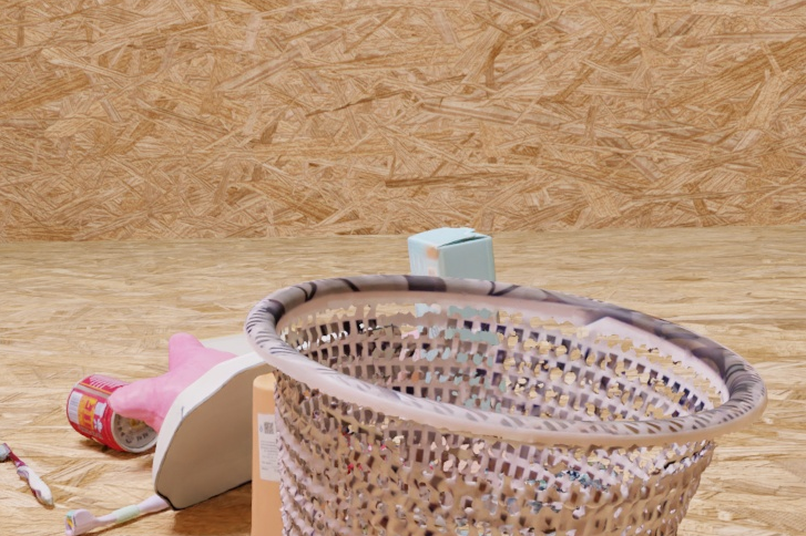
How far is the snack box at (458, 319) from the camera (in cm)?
87.0
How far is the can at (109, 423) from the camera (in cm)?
100.0
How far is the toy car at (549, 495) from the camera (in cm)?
73.0
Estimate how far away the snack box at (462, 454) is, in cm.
87.0
